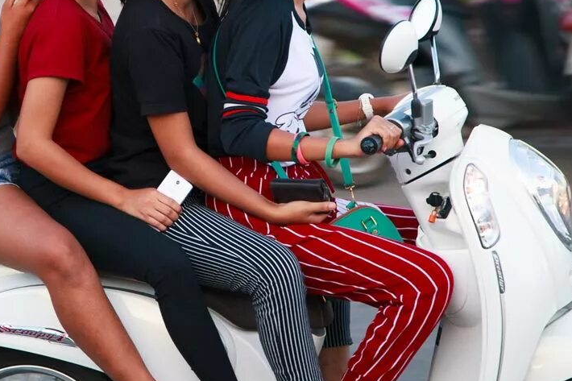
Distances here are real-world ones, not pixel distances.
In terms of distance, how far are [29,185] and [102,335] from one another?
0.44 metres

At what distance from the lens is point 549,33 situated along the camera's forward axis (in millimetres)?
7690

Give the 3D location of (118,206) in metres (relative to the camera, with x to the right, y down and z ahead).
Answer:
(-0.39, 0.04, 3.44)

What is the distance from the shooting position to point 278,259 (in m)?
3.34

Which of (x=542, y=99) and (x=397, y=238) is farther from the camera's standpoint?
(x=542, y=99)

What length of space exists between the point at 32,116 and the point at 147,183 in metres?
0.33

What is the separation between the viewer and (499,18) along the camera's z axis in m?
7.95

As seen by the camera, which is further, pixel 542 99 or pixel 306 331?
pixel 542 99

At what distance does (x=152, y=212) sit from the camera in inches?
134

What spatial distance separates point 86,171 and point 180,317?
42cm

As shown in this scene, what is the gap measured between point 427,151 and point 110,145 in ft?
2.50

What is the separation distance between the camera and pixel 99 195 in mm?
3439

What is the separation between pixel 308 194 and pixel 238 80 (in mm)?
306

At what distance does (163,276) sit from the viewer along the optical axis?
11.0 ft

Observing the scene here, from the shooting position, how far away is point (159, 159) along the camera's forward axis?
140 inches

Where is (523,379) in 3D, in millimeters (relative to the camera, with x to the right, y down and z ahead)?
(538, 431, 3409)

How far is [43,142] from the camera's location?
11.2 feet

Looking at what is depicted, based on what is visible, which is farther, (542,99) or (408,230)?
(542,99)

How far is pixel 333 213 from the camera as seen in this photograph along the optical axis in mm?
3463

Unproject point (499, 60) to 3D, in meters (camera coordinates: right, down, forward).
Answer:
(1.14, -0.70, 7.99)

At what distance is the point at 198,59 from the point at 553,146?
519 cm
